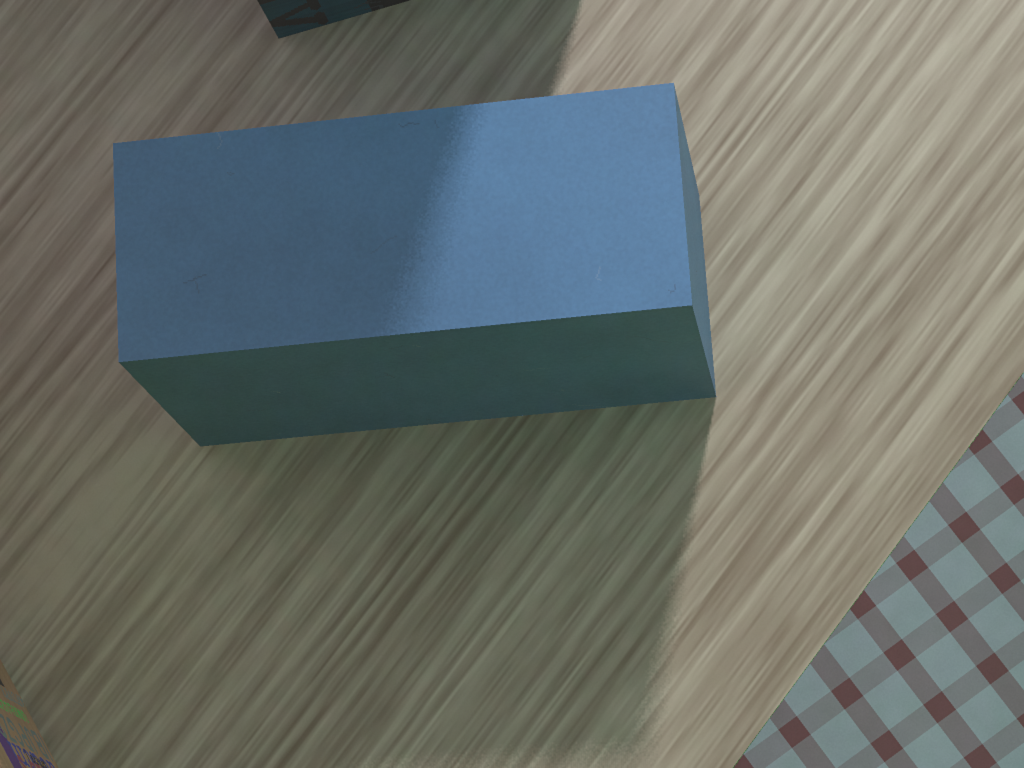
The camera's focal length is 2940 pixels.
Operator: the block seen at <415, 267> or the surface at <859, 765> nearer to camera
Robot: the block seen at <415, 267>
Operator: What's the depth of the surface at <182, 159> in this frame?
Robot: 48.2 cm
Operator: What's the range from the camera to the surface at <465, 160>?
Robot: 47.5 cm
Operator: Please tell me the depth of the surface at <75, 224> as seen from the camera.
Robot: 54.2 cm
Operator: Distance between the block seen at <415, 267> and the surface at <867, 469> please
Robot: 9.2 cm
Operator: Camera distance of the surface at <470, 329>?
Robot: 46.8 cm
